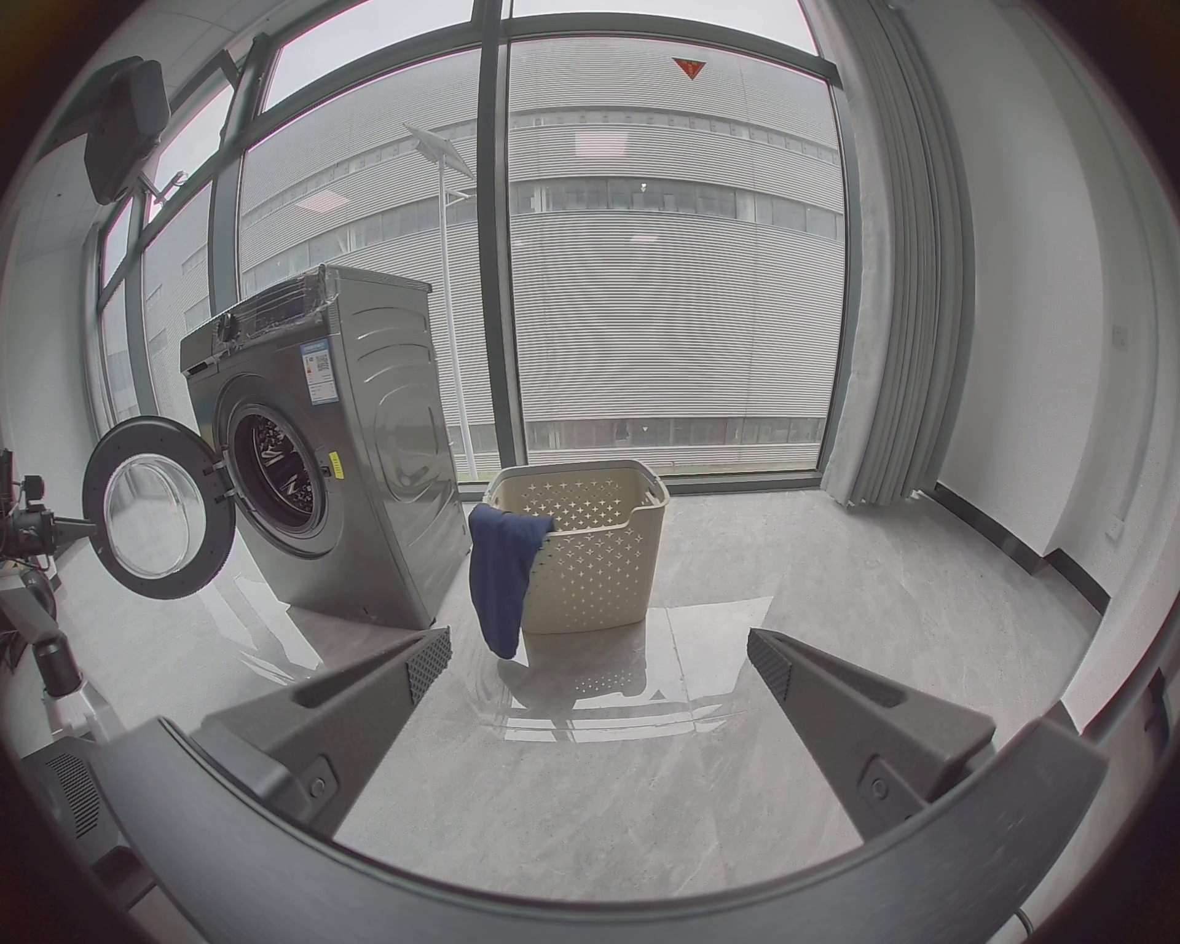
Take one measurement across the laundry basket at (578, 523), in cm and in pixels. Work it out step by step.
True span ≈ 41.3 cm
Edge pixels: (573, 463), (587, 630)
Apparent span = √((587 - 573)² + (630 - 463)²) = 168 px
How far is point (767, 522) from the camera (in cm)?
112.1
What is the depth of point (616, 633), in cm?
72.5
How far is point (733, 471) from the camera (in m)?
1.403
